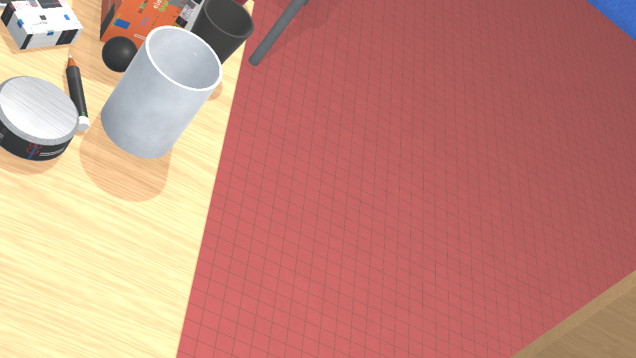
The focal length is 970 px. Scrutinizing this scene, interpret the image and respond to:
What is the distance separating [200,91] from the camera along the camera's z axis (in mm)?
967

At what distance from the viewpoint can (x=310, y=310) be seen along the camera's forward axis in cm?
211.1

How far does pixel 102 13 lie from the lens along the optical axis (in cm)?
112.2

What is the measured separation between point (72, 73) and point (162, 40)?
0.106 metres

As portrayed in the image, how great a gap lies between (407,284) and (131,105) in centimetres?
144.3

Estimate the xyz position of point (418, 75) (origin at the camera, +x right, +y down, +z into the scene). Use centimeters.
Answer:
(30.1, -31.0, 291.6)

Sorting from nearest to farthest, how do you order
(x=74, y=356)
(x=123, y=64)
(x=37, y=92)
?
(x=74, y=356) < (x=37, y=92) < (x=123, y=64)

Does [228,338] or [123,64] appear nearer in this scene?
[123,64]

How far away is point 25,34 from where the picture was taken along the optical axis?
1013 millimetres

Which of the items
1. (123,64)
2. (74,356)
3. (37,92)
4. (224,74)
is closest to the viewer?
(74,356)

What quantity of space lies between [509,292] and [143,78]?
1.752 m

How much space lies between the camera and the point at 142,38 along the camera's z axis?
110.3 centimetres

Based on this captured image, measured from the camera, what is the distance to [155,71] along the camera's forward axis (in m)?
0.951

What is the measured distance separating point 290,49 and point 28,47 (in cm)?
163.9

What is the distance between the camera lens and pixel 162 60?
3.399ft

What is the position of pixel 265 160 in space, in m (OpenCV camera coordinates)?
(-0.126, -0.045, 2.318)

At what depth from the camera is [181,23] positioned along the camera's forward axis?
1.168 meters

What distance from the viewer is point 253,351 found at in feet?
6.424

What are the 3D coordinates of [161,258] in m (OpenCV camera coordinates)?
(-0.155, 0.079, 0.965)

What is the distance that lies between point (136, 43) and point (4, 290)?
368 millimetres

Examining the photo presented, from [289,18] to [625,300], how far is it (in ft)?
3.407

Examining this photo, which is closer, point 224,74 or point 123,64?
point 123,64
